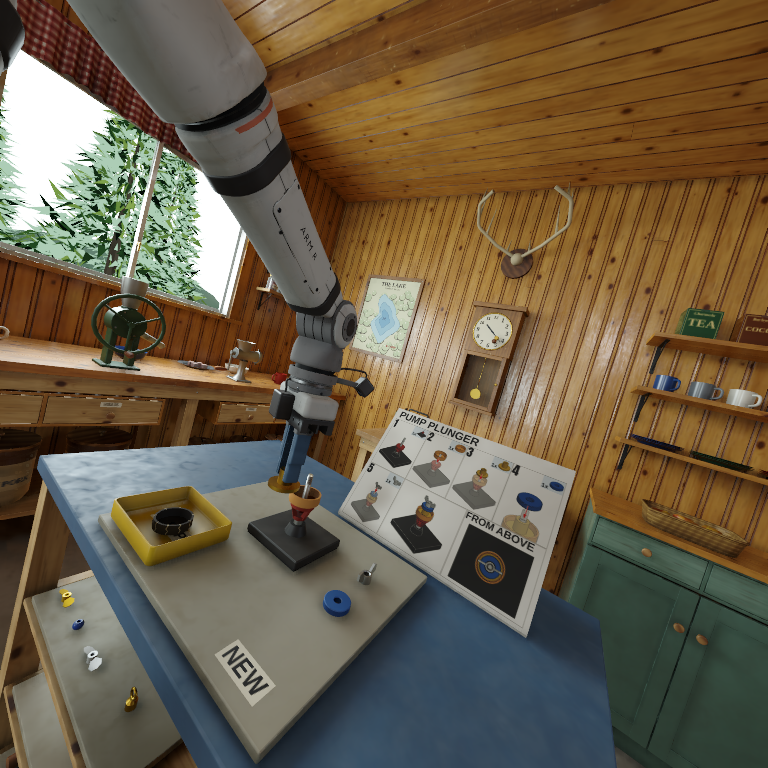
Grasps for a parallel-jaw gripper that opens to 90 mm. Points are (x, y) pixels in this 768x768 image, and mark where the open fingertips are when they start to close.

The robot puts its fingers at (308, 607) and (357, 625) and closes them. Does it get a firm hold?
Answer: No

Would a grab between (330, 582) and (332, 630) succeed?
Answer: Yes

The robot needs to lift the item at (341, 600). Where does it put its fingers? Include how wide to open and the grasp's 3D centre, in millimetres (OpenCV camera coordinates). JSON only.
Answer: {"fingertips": [[315, 598], [357, 612]], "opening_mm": 63, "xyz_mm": [-68, 317, 445]}

